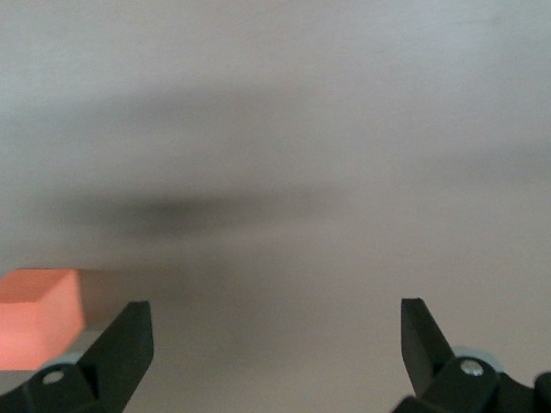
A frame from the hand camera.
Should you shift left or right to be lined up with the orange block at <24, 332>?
Left.
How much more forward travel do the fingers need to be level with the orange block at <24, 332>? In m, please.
Approximately 0.128 m.
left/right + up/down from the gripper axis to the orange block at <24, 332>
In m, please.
Left 0.188 m / down 0.084 m.
